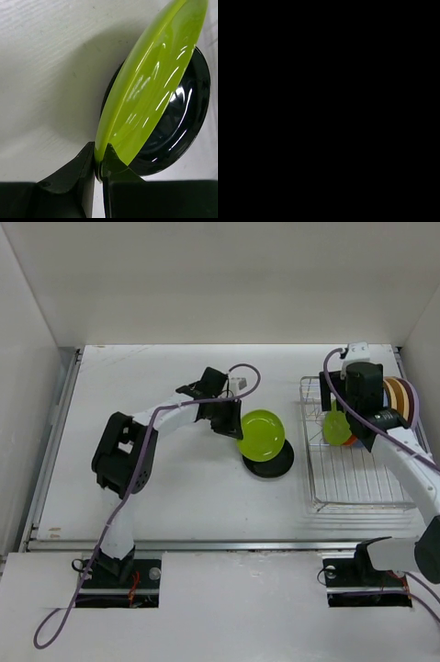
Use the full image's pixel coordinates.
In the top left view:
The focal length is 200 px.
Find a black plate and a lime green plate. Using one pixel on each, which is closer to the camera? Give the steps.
Black plate: pixel (181, 127), depth ≈ 24.1 cm
Lime green plate: pixel (150, 86), depth ≈ 18.4 cm
Comparison: 18.4 < 24.1
Answer: lime green plate
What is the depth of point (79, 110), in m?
0.179
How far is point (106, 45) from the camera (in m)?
0.170
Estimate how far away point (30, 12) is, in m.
0.135
